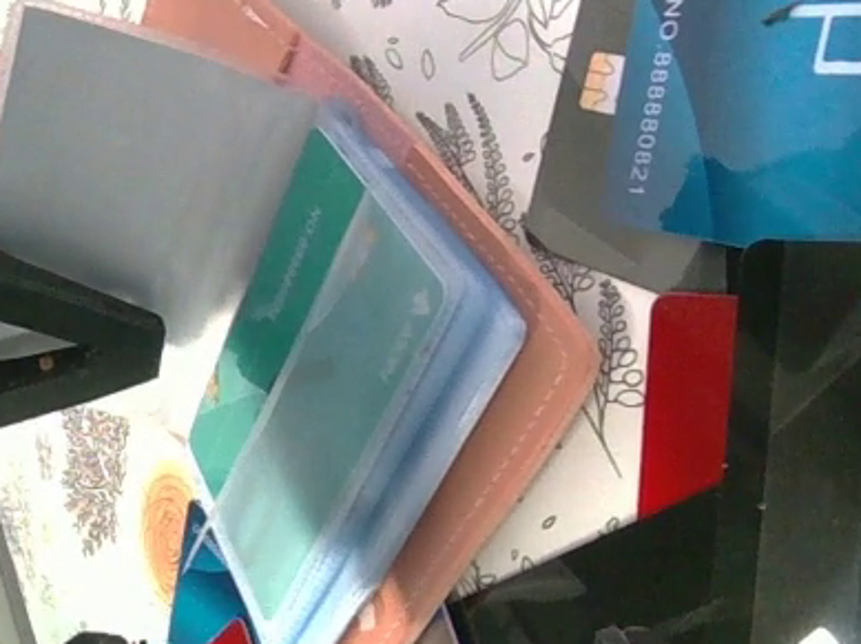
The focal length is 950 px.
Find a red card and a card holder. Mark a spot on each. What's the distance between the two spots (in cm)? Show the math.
Red card: at (693, 315), depth ~ 12.8 cm
Card holder: at (211, 9), depth ~ 22.0 cm
Offset across the image ~ 10.8 cm
Depth offset = 22.0 - 12.8 = 9.2 cm
Straight-line distance = sqrt(offset across the image**2 + depth offset**2) = sqrt(10.8**2 + 9.2**2) = 14.2 cm
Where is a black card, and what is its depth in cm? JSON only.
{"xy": [660, 260], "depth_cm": 13.2}
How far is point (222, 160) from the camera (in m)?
0.193
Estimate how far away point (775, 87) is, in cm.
11.8
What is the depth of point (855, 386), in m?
0.110
